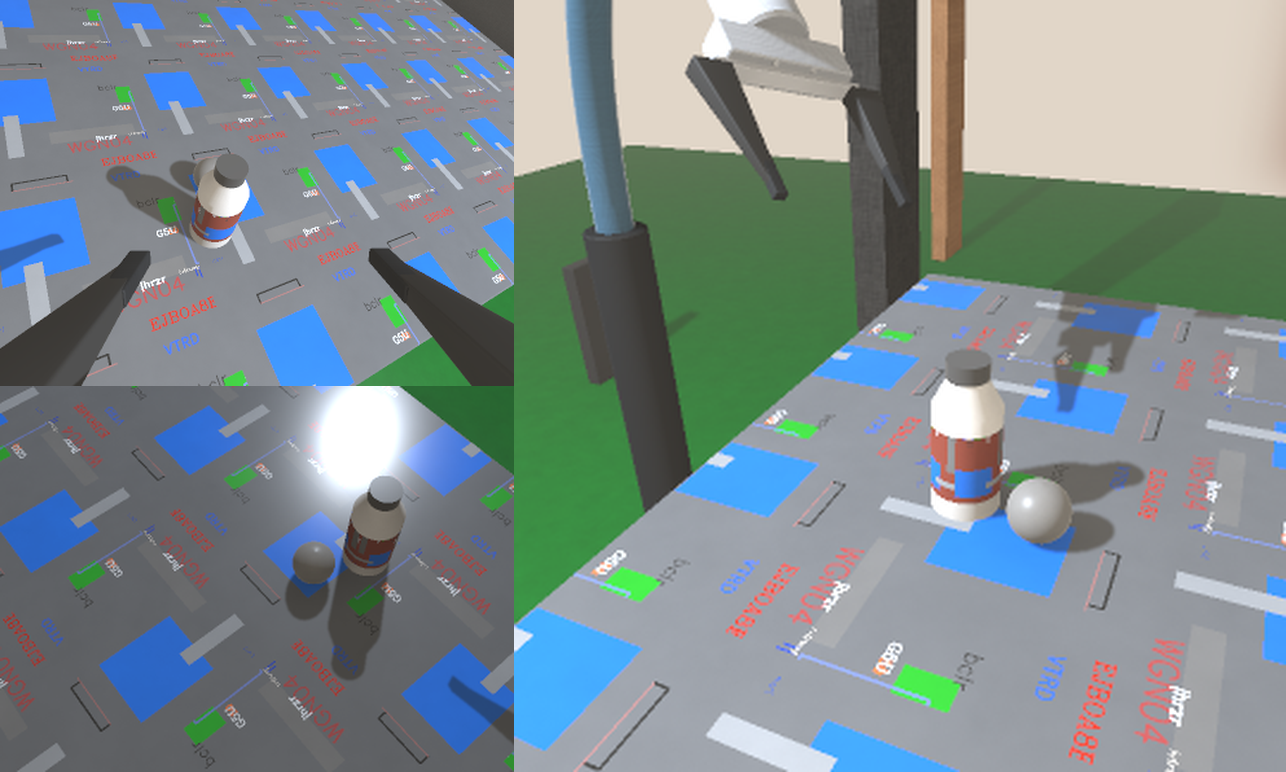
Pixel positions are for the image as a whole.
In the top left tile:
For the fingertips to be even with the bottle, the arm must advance 15cm.
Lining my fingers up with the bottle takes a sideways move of 3cm to the left.
